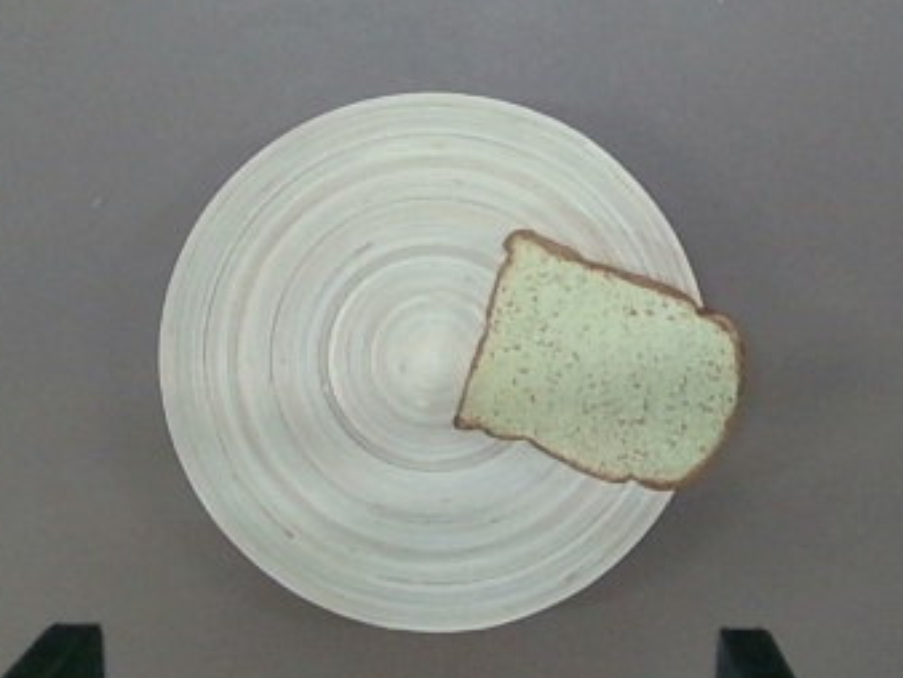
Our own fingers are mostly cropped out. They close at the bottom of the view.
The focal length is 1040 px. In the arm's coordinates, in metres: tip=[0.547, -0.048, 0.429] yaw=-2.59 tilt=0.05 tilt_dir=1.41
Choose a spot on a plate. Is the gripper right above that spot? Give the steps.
Plate: pixel (327, 407)
Spot straight below the gripper: (485, 274)
Error right in the picture: about -0.093 m
Error up in the picture: about -0.074 m
Picture right, in the arm's axes = (cos(yaw), sin(yaw)) = (cos(-2.59), sin(-2.59)) = (-0.852, -0.524)
Picture up, in the arm's axes = (-sin(yaw), cos(yaw)) = (0.524, -0.852)
Move = error right * picture right + error up * picture up = -0.093 * (-0.852, -0.524) + (-0.074) * (0.524, -0.852) = (0.040, 0.112) m
Target = tip + move = (0.547, -0.048) + (0.040, 0.112) = (0.587, 0.064) m
Distance to move = sqrt(0.040^2 + 0.112^2) = 0.119 m
Lined up (within 0.02 m)? 0.119 >= 0.02, so no
